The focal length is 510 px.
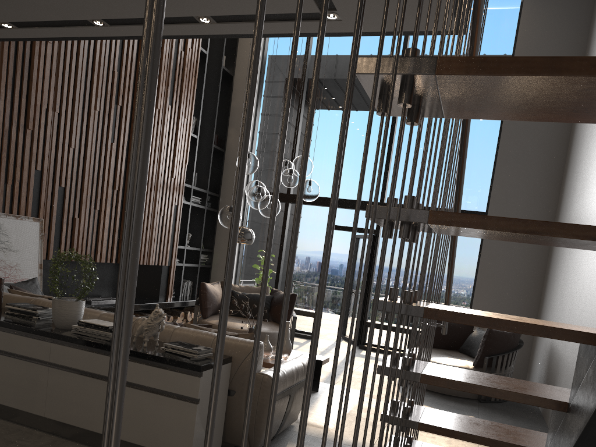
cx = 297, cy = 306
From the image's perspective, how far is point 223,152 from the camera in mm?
9371

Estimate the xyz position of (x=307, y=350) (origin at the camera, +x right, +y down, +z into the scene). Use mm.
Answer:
(141, 681, 7947)

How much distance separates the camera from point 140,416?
3.19m

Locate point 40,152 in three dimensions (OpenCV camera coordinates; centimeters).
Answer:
(-275, -164, 543)

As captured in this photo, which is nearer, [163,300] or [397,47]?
[397,47]

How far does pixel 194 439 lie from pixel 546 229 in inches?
99.9

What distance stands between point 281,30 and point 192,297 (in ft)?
21.4

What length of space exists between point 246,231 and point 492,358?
3.41 m

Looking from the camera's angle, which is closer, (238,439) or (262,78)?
(238,439)

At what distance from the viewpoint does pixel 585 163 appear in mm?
5776

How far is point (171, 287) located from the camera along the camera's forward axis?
26.8ft

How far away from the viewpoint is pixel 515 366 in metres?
7.91

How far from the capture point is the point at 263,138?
9425 mm

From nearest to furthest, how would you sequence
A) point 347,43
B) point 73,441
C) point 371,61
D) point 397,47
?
point 397,47
point 371,61
point 73,441
point 347,43

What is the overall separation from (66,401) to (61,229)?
10.4 ft

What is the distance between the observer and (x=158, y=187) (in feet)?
24.3

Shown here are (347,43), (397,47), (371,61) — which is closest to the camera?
(397,47)

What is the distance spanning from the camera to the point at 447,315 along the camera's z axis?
51.9 inches

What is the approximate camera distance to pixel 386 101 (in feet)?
3.20

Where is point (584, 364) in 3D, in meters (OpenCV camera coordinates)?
(0.75, 0.15, 1.34)

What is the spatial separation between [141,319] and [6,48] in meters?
3.25

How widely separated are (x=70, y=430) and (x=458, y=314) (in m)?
2.97

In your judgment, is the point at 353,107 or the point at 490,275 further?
the point at 353,107
